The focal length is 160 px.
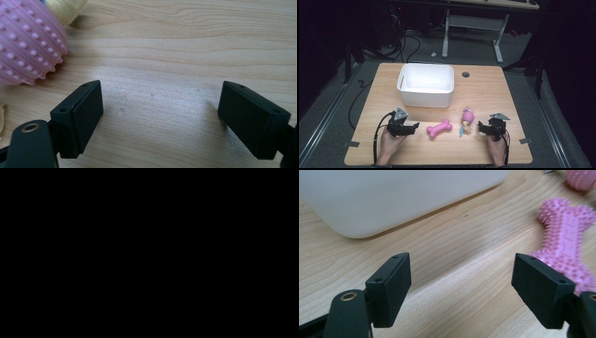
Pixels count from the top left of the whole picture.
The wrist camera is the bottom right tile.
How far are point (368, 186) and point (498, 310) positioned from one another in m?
0.15

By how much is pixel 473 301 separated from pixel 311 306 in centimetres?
14.4

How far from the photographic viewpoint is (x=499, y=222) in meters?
0.20

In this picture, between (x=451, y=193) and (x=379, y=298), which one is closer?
(x=379, y=298)

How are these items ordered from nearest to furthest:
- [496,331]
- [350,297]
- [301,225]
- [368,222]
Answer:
[350,297], [496,331], [368,222], [301,225]

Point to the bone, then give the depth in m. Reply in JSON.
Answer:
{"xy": [566, 240], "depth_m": 0.148}

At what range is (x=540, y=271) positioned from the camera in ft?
0.25

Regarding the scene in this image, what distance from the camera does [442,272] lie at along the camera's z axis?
0.16m

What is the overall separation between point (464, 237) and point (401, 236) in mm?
72

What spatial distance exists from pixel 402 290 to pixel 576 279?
0.14m

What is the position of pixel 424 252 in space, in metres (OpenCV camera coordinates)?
(-0.025, -0.002, 0.168)

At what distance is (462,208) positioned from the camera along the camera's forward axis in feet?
0.67

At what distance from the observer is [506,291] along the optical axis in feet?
0.49

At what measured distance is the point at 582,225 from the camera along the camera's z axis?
165mm

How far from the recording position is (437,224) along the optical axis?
7.43 inches

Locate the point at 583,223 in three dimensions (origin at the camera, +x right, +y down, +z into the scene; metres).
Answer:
(0.147, -0.034, 0.166)

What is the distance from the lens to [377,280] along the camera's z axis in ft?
0.23

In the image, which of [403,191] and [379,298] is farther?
[403,191]
